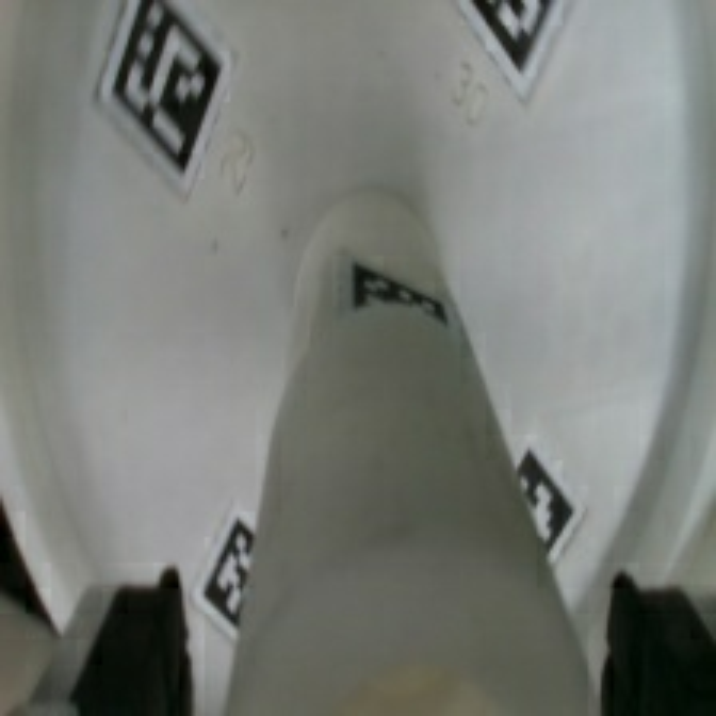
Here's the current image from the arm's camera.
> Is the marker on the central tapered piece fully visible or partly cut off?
It is only partly visible, showing as a slanted dark sliver.
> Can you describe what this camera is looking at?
A pale, smooth, tapered piece runs up the middle of the view, in front of a large whitish surface with a curved raised rim. Several black-and-white square markers are stuck on, and dark gripper parts show at the lower left and right corners.
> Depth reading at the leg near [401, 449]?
about 7.4 cm
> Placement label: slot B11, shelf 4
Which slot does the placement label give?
The label gives slot B11.
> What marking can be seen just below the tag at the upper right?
There is a faint number that looks like 30.
